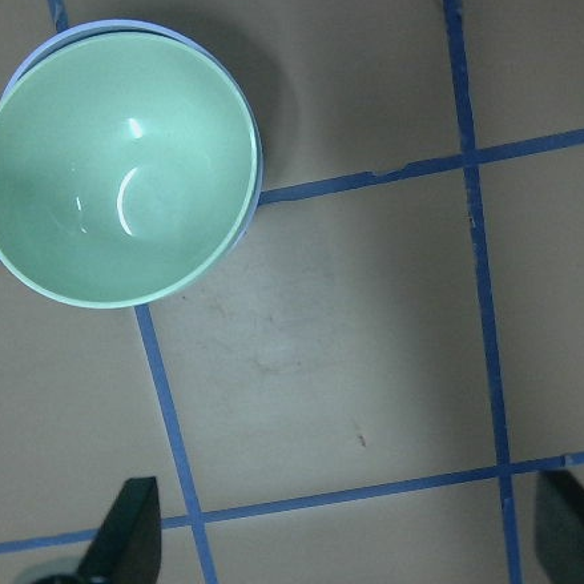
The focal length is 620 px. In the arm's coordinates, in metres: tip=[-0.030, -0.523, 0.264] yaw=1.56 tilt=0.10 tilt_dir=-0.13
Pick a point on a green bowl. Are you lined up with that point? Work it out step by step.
Green bowl: at (119, 172)
Where the gripper would land: (320, 265)
Error right in the picture ~ -0.130 m
Error up in the picture ~ 0.068 m
Picture right, in the arm's axes = (cos(yaw), sin(yaw)) = (cos(1.56), sin(1.56)) = (0.011, 1.000)
Picture up, in the arm's axes = (-sin(yaw), cos(yaw)) = (-1.000, 0.011)
Move = error right * picture right + error up * picture up = -0.130 * (0.011, 1.000) + 0.068 * (-1.000, 0.011) = (-0.069, -0.129) m
New position = tip + move = (-0.030, -0.523) + (-0.069, -0.129) = (-0.099, -0.652) m
Length of the move = sqrt((-0.069)**2 + (-0.129)**2) = 0.146 m
Lined up (within 0.02 m)? 0.146 >= 0.02, so no
